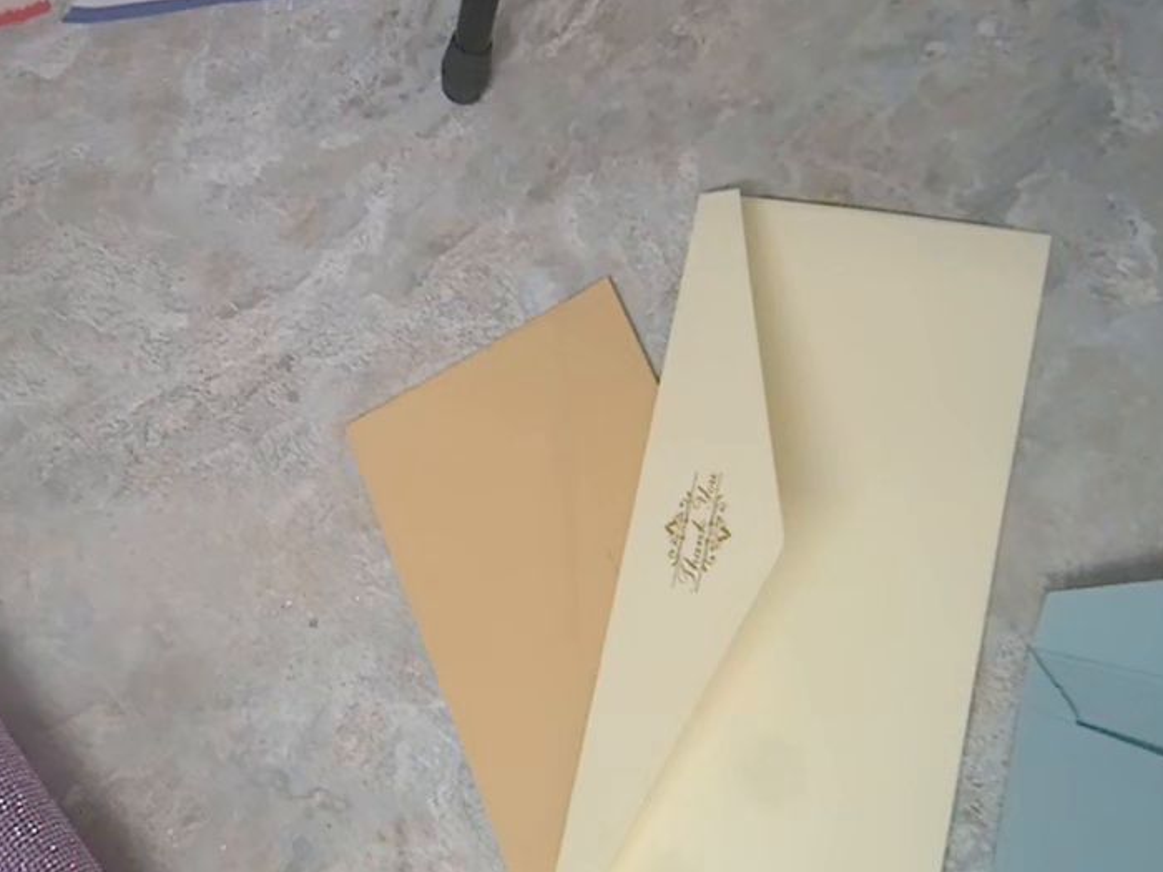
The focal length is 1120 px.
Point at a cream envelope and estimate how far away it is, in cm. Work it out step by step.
Location: (763, 793)
Edge pixels: (626, 551), (984, 616)
Span in pixels = sqrt((984 - 626)^2 + (616 - 551)^2) = 364 px
Real span ≈ 11.2 cm
Distance = focal length * real span / span in pixels = 1120 * 11.2 / 364 = 34.5 cm
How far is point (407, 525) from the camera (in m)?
0.412
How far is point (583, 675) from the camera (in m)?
0.380
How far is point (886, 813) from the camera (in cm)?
33.9
